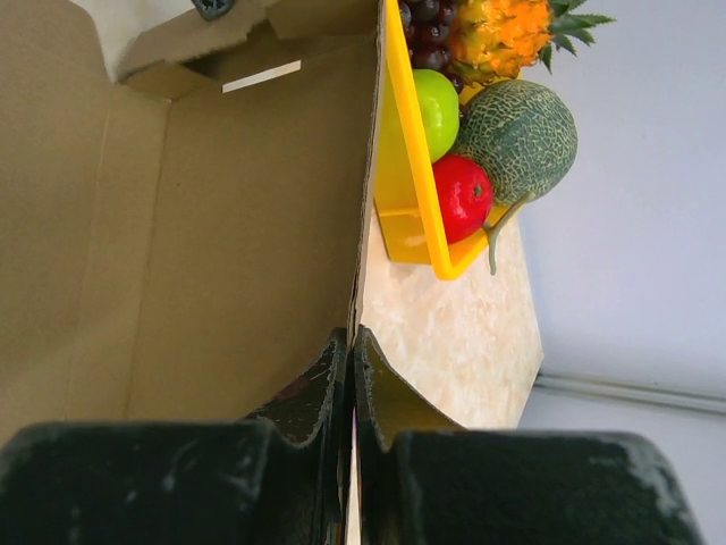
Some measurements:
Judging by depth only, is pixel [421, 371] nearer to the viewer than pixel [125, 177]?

no

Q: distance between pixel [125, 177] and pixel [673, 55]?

~0.545 m

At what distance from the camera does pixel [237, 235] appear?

~0.198 m

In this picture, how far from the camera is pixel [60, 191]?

~0.194 m

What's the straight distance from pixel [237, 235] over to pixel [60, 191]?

~0.080 m

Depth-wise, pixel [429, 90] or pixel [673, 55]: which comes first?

pixel [429, 90]

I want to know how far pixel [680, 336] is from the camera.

~0.631 m

